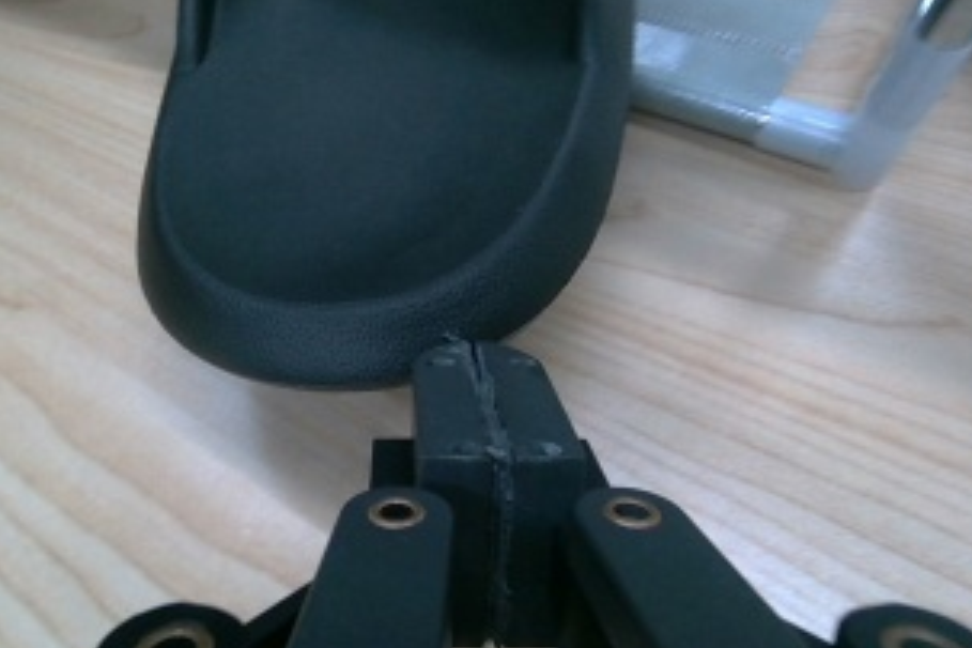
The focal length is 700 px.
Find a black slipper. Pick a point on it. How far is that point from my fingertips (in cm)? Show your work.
Where the fingertips would meet: at (470, 405), depth ~ 11.2 cm
Black slipper: at (389, 123), depth ~ 11.9 cm
Ahead = object depth - fingertip depth = 11.9 - 11.2 = 0.7 cm
Right of the fingertips ~ -1.3 cm
Down from the fingertips ~ -4.8 cm
Straight-line distance = sqrt(ahead**2 + right**2 + down**2) = sqrt(0.7**2 + (-1.3)**2 + (-4.8)**2) = 5.0 cm
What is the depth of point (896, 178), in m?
0.15
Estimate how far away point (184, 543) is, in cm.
13.8
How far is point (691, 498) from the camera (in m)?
0.13
